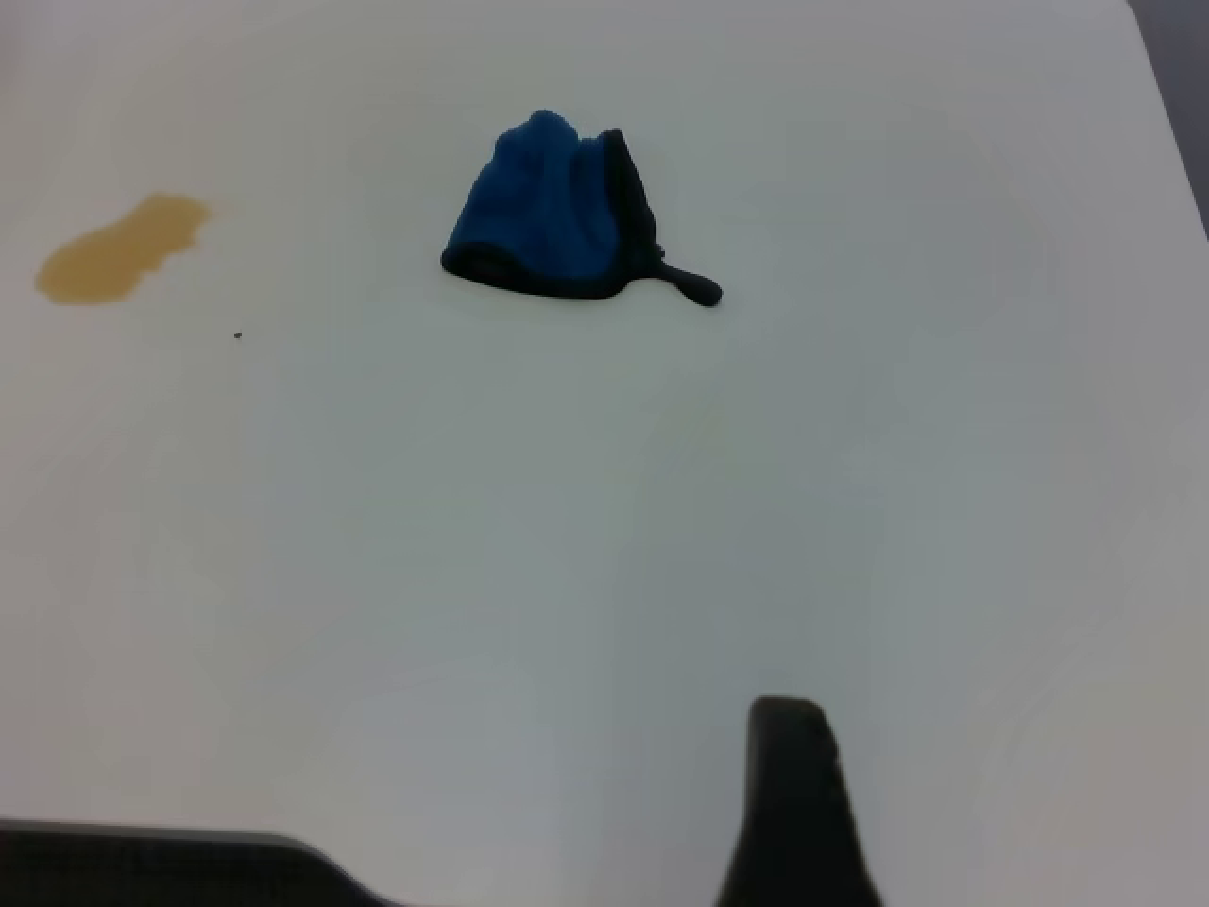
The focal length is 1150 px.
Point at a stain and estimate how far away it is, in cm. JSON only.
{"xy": [121, 248], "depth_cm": 61.7}
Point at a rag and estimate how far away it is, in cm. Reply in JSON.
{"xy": [548, 231], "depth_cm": 61.6}
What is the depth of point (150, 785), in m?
0.467
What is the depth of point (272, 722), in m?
0.482
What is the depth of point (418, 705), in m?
0.488
